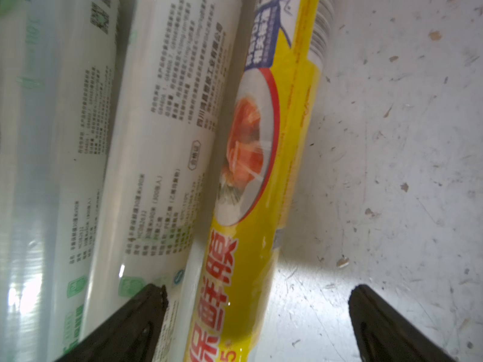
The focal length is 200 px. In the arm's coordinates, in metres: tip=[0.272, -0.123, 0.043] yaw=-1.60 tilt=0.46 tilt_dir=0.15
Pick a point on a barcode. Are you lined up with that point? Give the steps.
Barcode: at (315, 55)
Going straight down, the gripper lands at: (257, 293)
Gap right in the image ≈ 0.026 m
Gap up in the image ≈ 0.102 m
Image right, in the arm's axes = (cos(yaw), sin(yaw)) = (cos(-1.60), sin(-1.60)) = (-0.029, -1.000)
Image up, in the arm's axes = (-sin(yaw), cos(yaw)) = (1.000, -0.029)
Move = gap right · image right + gap up · image up = 0.026 · (-0.029, -1.000) + 0.102 · (1.000, -0.029) = (0.101, -0.029) m
New position = tip + move = (0.272, -0.123) + (0.101, -0.029) = (0.373, -0.152) m
Length of the move = √(0.101² + (-0.029)²) = 0.105 m
Lined up (within 0.02 m)? 0.105 ≥ 0.02, so no
